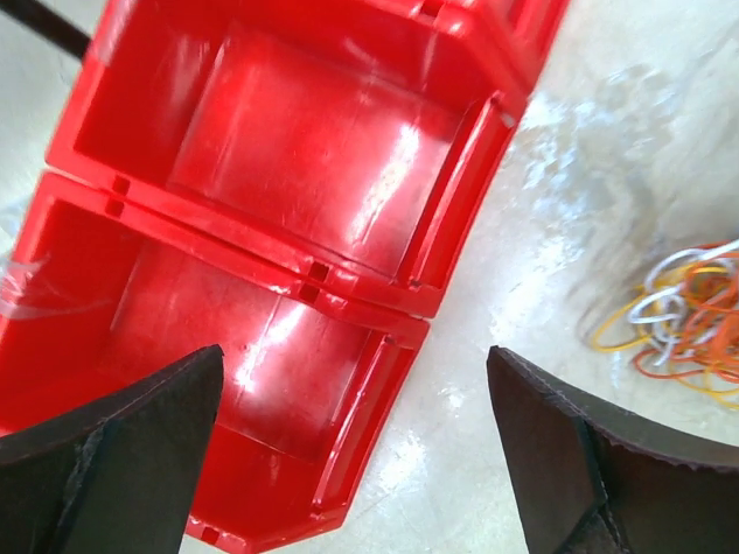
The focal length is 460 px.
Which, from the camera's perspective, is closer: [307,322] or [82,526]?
[82,526]

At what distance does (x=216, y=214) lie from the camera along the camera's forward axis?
0.185m

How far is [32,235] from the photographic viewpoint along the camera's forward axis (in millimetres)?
190

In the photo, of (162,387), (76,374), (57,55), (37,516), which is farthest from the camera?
(57,55)

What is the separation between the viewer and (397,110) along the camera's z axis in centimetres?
25.5

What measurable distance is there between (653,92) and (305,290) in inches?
8.74

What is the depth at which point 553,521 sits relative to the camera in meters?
0.093

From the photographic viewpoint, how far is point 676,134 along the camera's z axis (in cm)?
24.8

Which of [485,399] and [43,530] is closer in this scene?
[43,530]

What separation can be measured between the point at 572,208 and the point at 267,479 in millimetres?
221

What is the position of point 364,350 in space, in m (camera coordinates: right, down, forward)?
(-0.002, 0.039, 0.240)

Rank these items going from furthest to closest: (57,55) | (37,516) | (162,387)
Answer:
(57,55)
(162,387)
(37,516)

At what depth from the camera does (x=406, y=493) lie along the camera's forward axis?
266 mm

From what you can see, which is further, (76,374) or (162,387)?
(76,374)

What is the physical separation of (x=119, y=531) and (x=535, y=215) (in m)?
0.235

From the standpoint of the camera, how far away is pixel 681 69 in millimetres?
246

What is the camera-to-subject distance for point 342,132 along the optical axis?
0.258 meters

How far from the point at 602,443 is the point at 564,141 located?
21.8cm

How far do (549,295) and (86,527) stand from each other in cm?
23.6

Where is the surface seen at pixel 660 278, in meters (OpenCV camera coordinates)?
(0.158, 0.001, 0.243)

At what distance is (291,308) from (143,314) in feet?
0.289

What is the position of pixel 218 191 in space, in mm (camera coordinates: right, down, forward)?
(-86, -49, 262)

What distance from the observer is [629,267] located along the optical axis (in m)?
0.252
